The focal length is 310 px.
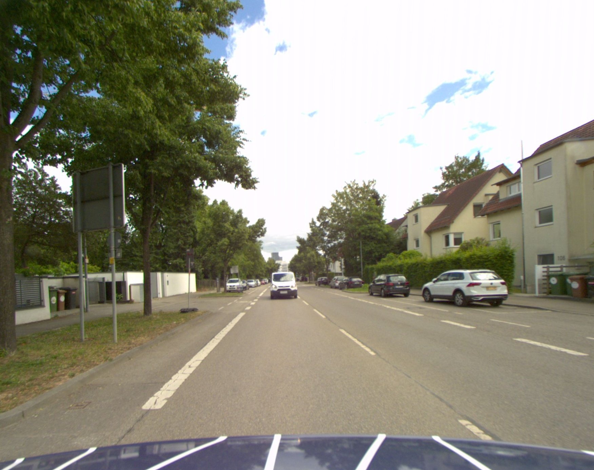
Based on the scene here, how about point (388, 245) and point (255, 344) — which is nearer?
point (255, 344)

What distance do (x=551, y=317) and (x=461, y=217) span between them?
2188 cm

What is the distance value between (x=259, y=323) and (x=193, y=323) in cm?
236

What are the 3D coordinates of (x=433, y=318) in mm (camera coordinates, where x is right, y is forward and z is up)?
(4882, 11061, -3033)

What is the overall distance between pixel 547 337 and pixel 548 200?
51.5 feet

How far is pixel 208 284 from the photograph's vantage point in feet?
131

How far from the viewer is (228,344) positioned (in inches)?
296

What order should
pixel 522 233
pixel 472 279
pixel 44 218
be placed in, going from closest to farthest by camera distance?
pixel 44 218 < pixel 472 279 < pixel 522 233

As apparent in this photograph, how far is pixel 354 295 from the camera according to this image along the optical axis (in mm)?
24053

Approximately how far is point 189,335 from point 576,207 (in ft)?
70.7

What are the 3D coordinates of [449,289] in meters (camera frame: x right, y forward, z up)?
(7.01, 14.48, -2.59)

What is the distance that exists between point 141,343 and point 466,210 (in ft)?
104

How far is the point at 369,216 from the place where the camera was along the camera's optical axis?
145 ft

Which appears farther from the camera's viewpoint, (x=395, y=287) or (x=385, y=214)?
(x=385, y=214)

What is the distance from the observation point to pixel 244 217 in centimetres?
3113

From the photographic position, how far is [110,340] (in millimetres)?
7623

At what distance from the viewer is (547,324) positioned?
9373 mm

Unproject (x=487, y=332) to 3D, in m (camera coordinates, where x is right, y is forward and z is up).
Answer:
(5.10, 8.33, -2.66)

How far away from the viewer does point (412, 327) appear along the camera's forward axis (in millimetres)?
9455

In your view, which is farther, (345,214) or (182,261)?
(345,214)

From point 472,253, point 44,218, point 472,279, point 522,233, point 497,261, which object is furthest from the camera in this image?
point 522,233

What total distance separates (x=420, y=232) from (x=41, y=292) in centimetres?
3339

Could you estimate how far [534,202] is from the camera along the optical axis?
20731 millimetres
